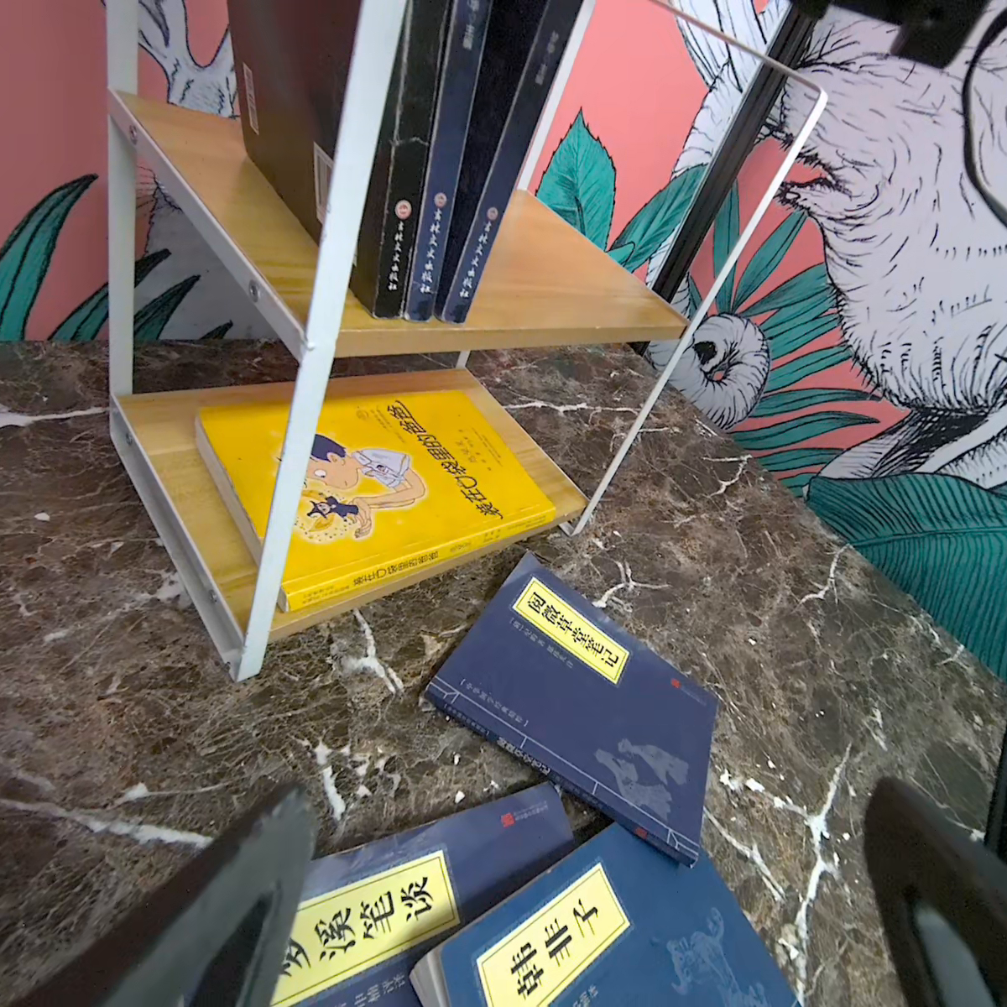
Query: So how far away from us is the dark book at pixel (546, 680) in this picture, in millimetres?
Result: 384 millimetres.
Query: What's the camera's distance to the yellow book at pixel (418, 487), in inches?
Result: 16.0 inches.
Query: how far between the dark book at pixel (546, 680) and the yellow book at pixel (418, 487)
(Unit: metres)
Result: 0.155 metres.
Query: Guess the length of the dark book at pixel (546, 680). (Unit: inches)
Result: 7.3 inches.
